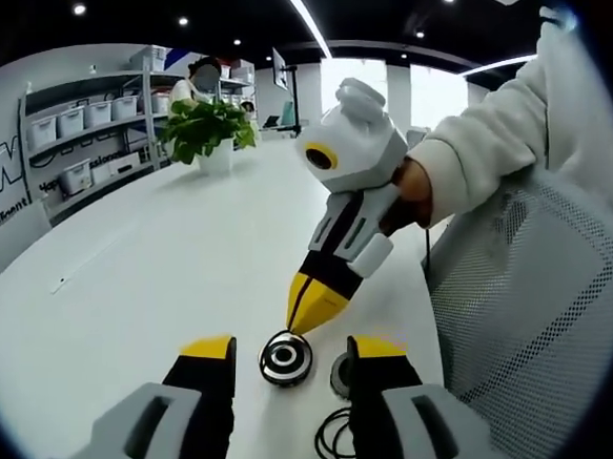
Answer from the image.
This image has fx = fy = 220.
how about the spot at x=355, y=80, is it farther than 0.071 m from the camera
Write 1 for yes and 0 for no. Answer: 1
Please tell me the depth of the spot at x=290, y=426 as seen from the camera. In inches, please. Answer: Approximately 4.4 in.
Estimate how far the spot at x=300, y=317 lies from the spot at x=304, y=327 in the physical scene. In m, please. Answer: About 0.010 m apart.
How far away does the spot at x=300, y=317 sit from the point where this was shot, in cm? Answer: Roughly 15.4 cm.
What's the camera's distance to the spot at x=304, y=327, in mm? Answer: Roughly 156 mm from the viewpoint.
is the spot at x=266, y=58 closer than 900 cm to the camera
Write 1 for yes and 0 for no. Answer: 1
